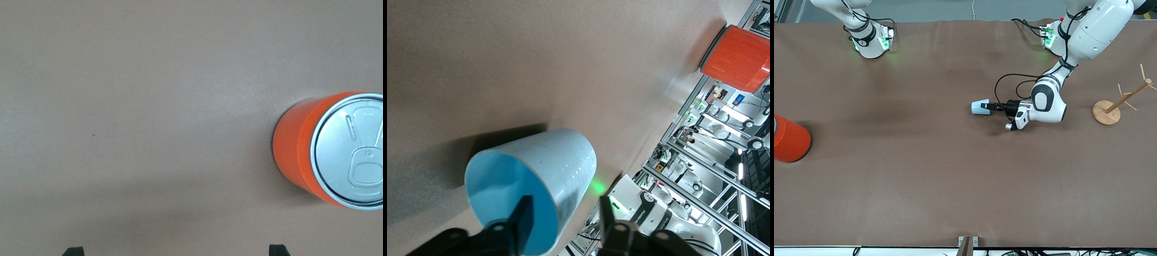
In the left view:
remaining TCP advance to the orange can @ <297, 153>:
0.318 m.
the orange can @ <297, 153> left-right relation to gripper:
Right.
